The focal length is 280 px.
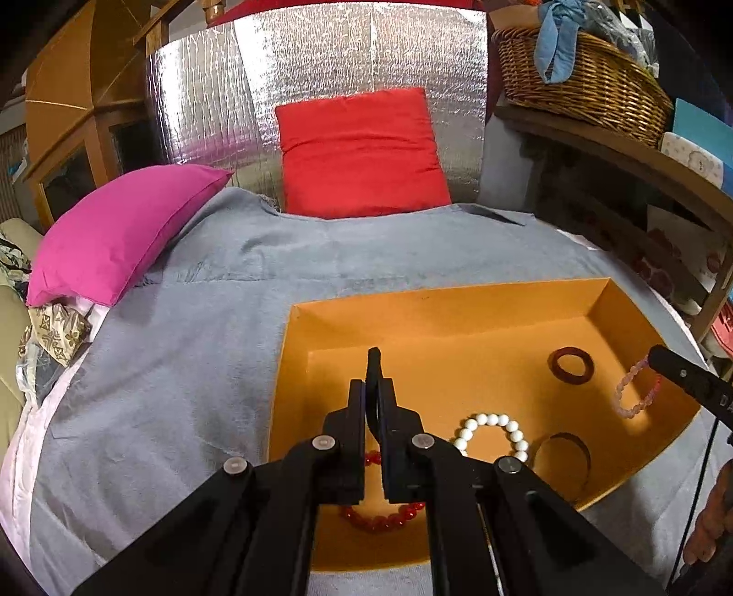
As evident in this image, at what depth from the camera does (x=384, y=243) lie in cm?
43.6

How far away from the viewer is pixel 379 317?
0.251m

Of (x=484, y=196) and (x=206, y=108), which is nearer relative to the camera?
(x=206, y=108)

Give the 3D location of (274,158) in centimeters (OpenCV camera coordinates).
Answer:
(-27.2, -46.3, 70.7)

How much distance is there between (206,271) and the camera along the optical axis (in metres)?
0.372

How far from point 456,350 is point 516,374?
65 millimetres

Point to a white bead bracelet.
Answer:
(492, 431)

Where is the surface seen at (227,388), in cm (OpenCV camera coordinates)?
(-13.7, 7.3, 24.8)

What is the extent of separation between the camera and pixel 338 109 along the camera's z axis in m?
0.585

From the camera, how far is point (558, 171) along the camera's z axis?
735mm

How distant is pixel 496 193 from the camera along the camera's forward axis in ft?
2.825

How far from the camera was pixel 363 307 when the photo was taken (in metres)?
0.242

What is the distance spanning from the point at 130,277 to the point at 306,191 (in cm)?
43.5

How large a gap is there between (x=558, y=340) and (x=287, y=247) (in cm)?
39.6

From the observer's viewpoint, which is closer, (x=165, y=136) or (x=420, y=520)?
(x=420, y=520)

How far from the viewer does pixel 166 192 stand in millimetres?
342

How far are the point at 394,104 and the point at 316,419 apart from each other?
0.747m

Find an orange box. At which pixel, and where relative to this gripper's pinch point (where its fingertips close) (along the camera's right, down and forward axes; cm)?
[458,298], offset (8.4, -5.0, 11.4)

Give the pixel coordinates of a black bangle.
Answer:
(373, 366)

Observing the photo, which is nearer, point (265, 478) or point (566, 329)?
point (265, 478)

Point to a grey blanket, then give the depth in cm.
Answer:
(183, 366), 26.8 cm
